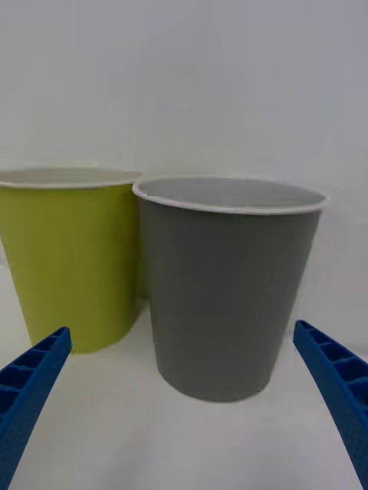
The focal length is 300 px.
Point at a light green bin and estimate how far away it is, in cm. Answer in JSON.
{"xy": [72, 260], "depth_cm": 34.1}
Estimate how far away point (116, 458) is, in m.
0.273
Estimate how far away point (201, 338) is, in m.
0.302
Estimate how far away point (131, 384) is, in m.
0.357
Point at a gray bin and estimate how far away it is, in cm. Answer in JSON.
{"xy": [230, 291], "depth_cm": 27.3}
